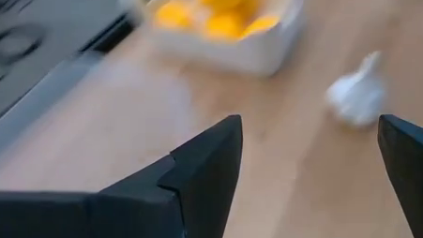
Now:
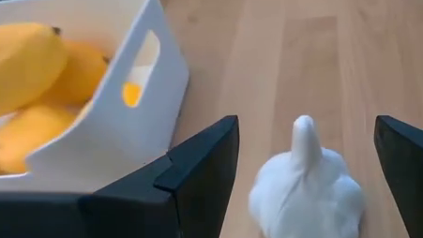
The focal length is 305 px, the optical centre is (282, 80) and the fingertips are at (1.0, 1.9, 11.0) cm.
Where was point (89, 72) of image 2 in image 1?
[253, 4]
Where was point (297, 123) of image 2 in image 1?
[368, 57]
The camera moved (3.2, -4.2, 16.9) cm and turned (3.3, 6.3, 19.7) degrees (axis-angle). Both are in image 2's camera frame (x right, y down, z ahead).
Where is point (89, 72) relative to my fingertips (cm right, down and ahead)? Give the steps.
Match in image 1: (253, 4)
Lens distortion: small
Without the rotation = (253, 4) rotated by (-3.3, -6.3, -19.7) degrees = (198, 41)
Shift in x = 198 - 89 = 109 px
Pixels from centre = 198 - 282 = -84 px
Depth = (focal length * move right - pixels from centre * move ahead) / shift = (305 * 3.2 - (-84) * 16.9) / 109 = (976 - (-1419.6)) / 109 = 2395.6 / 109 = 22.0 cm
Right of the camera: about -14.1 cm
Down from the camera: about -0.6 cm
From the fingertips = (right, down, depth) - fingertips = (-14.1, -0.6, 22.0) - (1.0, 1.9, 11.0) = (-15.1, -2.5, 11.0) cm
Would the fingertips close on that exact spot? no
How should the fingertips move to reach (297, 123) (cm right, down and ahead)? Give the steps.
Match in image 1: (368, 57)
Lens distortion: small
Without the rotation = (368, 57) rotated by (-3.3, -6.3, -19.7) degrees = (324, 53)
Shift in y = 53 - 123 = -70 px
Pixels from centre = 53 - 80 = -27 px
Depth = (focal length * move down - pixels from centre * move ahead) / shift = (305 * (-4.2) - (-27) * 16.9) / (-70) = (-1281 - (-456.3)) / (-70) = -824.7 / (-70) = 11.8 cm
Right of the camera = (x - centre x) * depth / focal length = (297 - 282) * 11.8 / 305 = 0.6 cm
Down from the camera = (y - centre y) * depth / focal length = (123 - 80) * 11.8 / 305 = 1.7 cm
From the fingertips = (right, down, depth) - fingertips = (0.6, 1.7, 11.8) - (1.0, 1.9, 11.0) = (-0.4, -0.2, 0.8) cm
Would the fingertips close on that exact spot? maybe
